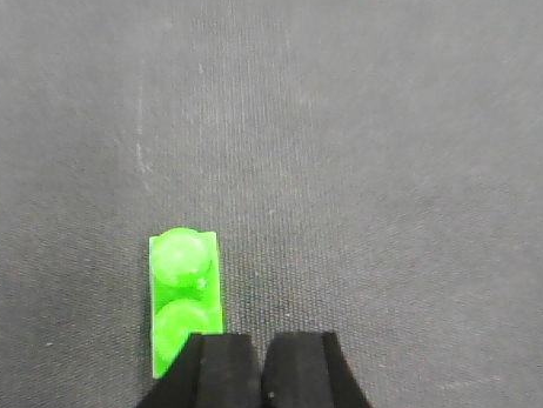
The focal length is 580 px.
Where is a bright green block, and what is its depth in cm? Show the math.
Pixel: (185, 261)
Opposite edges: (152, 303), (220, 301)
Size in pixels = sqrt((220 - 152)^2 + (303 - 301)^2) = 68 px
Real size: about 3.1 cm
Distance from the camera = focal length * real size / size in pixels = 580 * 3.1 / 68 = 26.4 cm
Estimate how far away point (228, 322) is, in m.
0.293
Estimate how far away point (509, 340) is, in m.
0.289
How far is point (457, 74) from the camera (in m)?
0.343
